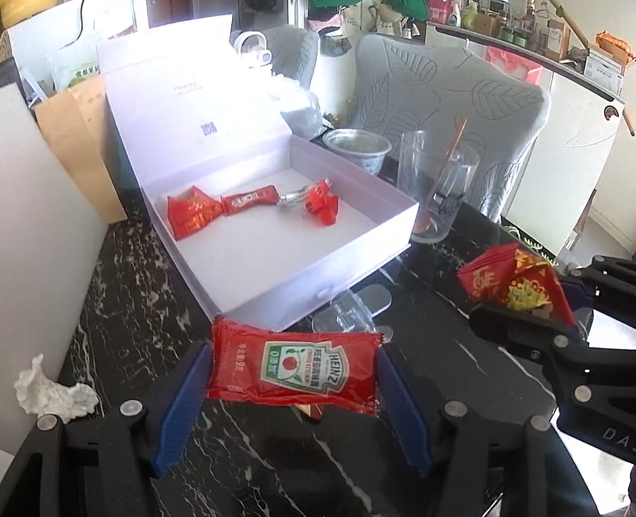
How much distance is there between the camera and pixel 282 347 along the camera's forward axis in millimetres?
120

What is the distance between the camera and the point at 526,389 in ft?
0.71

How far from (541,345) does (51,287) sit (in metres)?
0.37

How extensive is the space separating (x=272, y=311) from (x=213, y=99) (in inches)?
12.72

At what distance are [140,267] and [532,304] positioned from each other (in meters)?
0.35

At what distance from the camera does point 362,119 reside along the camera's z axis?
65.1 cm

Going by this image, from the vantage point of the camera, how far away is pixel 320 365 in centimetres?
11.5

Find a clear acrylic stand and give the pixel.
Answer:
(350, 313)

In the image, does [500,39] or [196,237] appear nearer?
[196,237]

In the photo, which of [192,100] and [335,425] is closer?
[335,425]

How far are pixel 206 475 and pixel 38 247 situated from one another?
0.838ft

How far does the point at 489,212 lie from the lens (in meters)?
0.52

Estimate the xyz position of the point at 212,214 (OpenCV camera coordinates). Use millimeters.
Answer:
(-125, -53, 352)

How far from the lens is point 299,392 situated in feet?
0.36

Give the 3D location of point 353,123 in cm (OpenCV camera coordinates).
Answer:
(8.5, -31.3, 67.0)

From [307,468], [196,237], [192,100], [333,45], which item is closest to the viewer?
[307,468]

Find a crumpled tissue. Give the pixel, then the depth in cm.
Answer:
(50, 392), 16.1 cm

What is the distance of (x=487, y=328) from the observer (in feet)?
0.41

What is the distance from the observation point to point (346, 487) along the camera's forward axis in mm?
169

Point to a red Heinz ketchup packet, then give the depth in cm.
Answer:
(295, 367), 11.5 cm

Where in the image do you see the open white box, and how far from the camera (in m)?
(321, 285), 0.262 m
